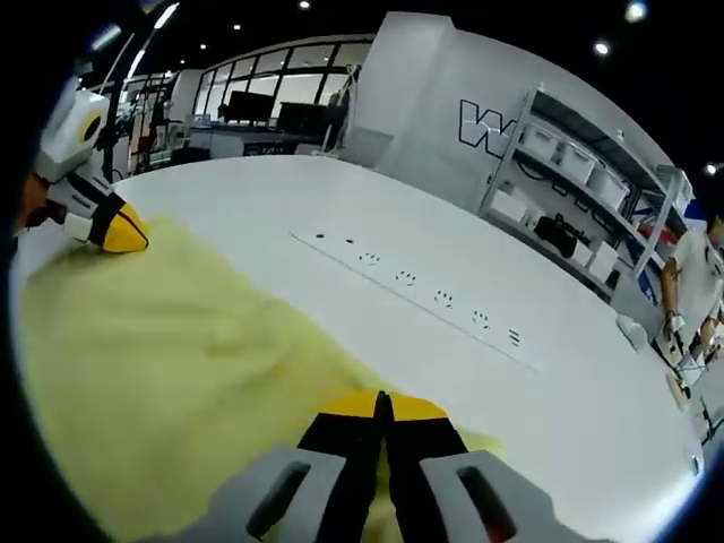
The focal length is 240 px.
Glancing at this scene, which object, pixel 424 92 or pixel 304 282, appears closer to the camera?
pixel 304 282

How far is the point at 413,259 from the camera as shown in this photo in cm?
27.5

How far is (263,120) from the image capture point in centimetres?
212.2

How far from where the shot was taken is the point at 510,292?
29.3 cm

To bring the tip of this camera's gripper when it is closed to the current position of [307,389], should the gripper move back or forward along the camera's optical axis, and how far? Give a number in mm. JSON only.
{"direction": "back", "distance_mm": 19}

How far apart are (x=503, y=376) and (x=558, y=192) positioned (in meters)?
2.435

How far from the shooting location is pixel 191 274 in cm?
13.8

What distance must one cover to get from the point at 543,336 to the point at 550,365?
5.2 cm

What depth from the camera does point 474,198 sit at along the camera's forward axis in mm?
2088

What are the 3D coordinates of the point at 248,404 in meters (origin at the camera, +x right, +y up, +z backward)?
(-0.058, -0.055, -0.088)

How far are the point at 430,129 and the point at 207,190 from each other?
2.334m

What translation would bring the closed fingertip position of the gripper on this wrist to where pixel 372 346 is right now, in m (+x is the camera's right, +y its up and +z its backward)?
(-0.013, 0.015, -0.022)

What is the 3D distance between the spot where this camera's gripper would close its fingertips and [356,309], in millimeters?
65

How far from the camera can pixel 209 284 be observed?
139 mm

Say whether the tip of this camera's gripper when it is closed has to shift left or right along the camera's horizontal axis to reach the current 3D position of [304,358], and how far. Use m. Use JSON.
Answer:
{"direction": "left", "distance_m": 0.049}

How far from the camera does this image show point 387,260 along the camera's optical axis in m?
0.251

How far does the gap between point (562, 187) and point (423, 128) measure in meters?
1.501

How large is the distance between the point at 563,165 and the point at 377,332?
1.904m

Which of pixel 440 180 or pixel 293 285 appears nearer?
pixel 293 285

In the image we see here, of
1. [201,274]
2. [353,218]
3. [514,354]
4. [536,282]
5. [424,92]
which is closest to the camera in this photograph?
[201,274]

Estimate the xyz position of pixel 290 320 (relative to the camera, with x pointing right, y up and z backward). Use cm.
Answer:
(-5.1, -2.2, -13.5)

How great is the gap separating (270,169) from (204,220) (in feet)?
1.053

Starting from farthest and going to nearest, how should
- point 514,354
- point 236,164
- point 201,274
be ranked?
1. point 236,164
2. point 514,354
3. point 201,274

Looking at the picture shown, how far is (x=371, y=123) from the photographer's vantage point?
1932 millimetres

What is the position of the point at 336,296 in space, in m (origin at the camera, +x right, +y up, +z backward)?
(-0.030, -0.010, -0.180)

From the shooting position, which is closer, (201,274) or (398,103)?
(201,274)

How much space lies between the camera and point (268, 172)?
0.430 m
